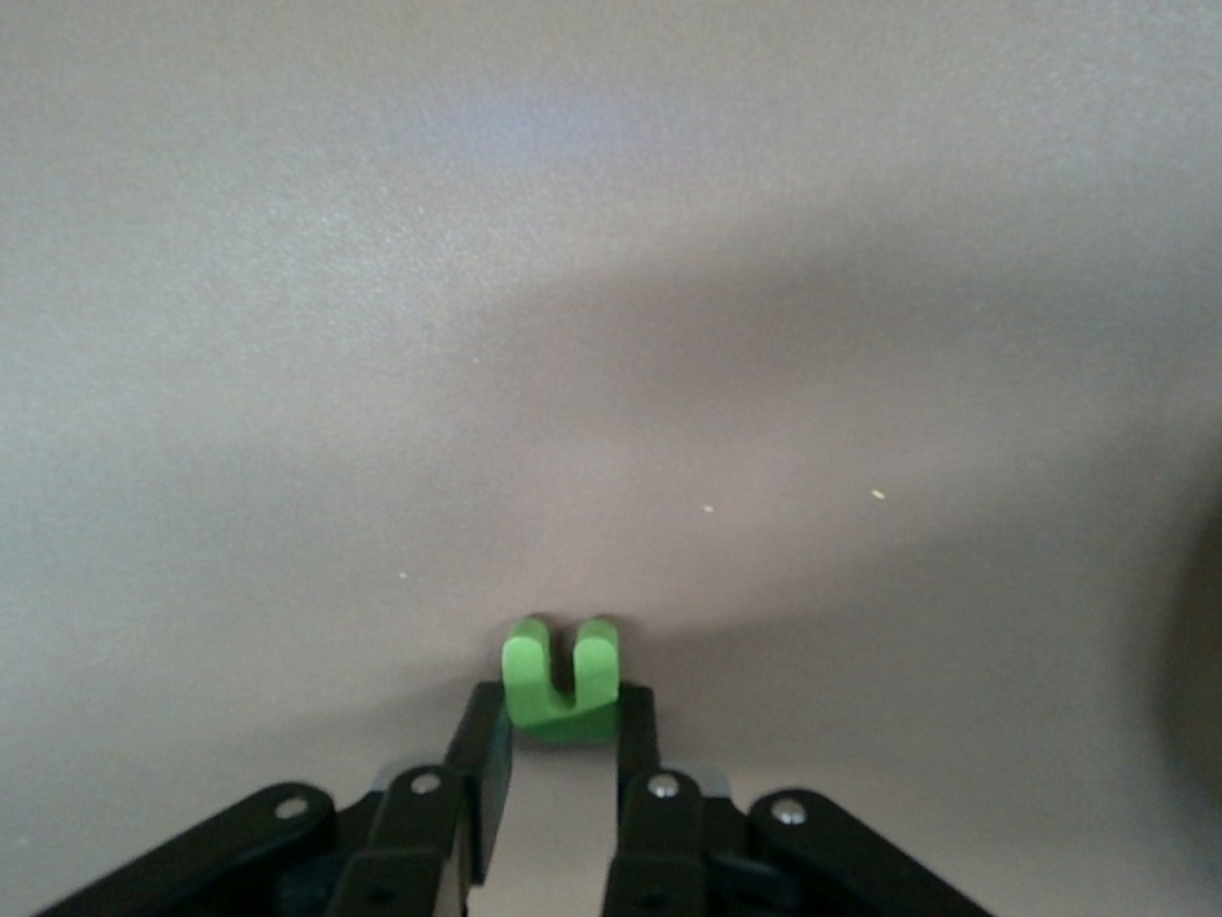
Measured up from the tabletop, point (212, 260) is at 0.0 centimetres.
